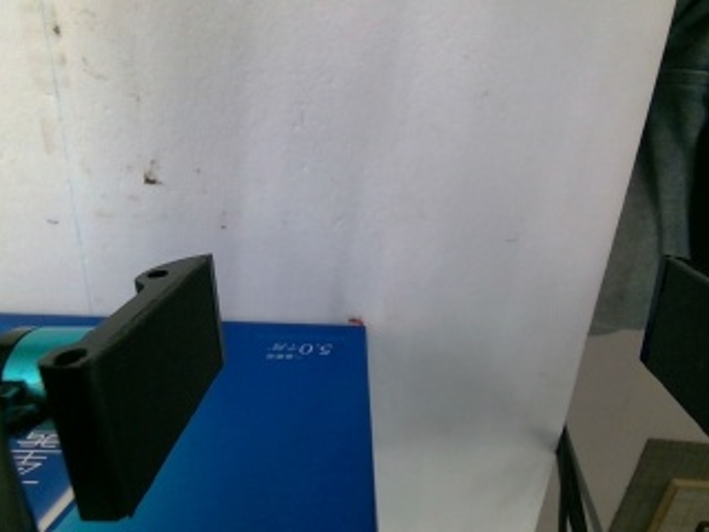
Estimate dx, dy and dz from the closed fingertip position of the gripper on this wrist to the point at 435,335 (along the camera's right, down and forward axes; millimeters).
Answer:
(32, 36, 182)

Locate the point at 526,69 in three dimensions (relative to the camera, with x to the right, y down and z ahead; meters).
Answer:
(0.087, -0.100, 0.238)

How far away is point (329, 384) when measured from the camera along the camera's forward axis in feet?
0.766

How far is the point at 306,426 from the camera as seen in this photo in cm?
20.4

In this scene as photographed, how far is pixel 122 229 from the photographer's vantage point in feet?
0.875

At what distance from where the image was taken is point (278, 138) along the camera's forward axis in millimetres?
250

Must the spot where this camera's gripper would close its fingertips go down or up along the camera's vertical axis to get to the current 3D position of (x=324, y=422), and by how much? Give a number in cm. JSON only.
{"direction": "down", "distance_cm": 6.0}

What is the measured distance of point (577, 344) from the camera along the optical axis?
298mm

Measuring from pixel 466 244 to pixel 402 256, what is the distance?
3.7cm

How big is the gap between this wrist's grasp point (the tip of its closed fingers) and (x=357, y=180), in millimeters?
156

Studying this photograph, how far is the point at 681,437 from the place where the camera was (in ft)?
3.804

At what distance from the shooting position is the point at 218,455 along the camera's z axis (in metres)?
0.187

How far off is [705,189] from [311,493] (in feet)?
1.213

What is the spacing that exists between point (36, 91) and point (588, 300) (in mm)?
318

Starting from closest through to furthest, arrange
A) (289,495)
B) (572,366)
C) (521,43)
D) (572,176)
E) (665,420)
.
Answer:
(289,495), (521,43), (572,176), (572,366), (665,420)

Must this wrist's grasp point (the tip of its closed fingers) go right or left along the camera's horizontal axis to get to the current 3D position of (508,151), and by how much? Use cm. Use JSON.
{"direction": "right", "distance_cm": 6.5}

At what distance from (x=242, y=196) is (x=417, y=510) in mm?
257

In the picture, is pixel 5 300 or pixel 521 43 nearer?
pixel 521 43

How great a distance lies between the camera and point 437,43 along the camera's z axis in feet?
0.767

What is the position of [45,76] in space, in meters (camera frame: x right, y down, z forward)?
(-0.147, -0.090, 0.239)

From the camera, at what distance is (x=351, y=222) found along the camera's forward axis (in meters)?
0.267

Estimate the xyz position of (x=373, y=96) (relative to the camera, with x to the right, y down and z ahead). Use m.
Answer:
(0.010, -0.086, 0.243)

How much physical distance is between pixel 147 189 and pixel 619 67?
0.253m

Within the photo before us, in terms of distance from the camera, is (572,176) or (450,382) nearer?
(572,176)

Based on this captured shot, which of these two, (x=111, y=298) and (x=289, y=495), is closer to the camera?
(x=289, y=495)

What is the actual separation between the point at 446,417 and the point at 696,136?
0.947 ft

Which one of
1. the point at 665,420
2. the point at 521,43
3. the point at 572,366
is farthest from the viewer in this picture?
the point at 665,420
